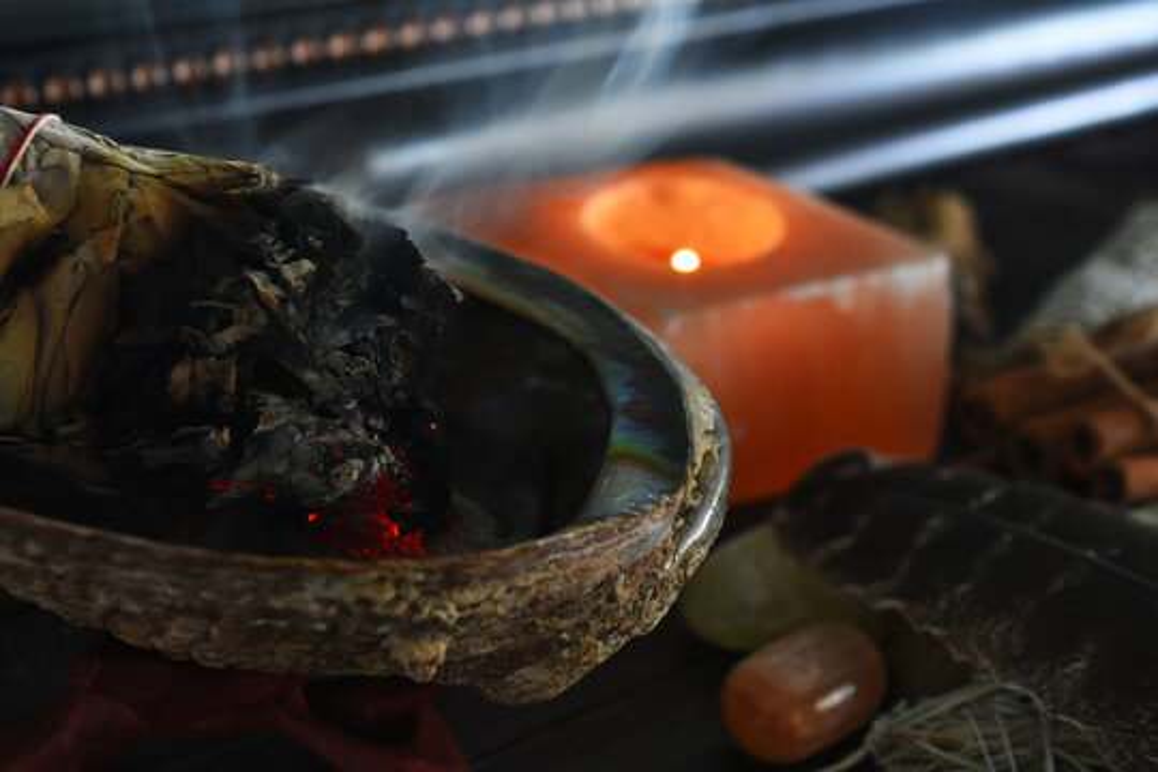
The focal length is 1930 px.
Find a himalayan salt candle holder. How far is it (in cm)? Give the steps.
Pixel: (749, 303)
Endpoints: (432, 200), (942, 397)
Apparent size = sqrt((942 - 432)^2 + (397 - 200)^2) = 547 px
Real size ≈ 10.0 cm
Depth = focal length * real size / apparent size = 1930 * 10.0 / 547 = 35.3 cm
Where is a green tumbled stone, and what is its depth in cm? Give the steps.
Pixel: (758, 595)
Endpoints: (683, 592), (867, 612)
Apparent size = sqrt((867 - 683)^2 + (612 - 592)^2) = 185 px
Real size ≈ 3.0 cm
Depth = focal length * real size / apparent size = 1930 * 3.0 / 185 = 31.3 cm
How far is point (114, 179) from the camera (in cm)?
24.0
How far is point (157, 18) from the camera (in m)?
0.35
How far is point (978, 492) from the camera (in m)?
0.31
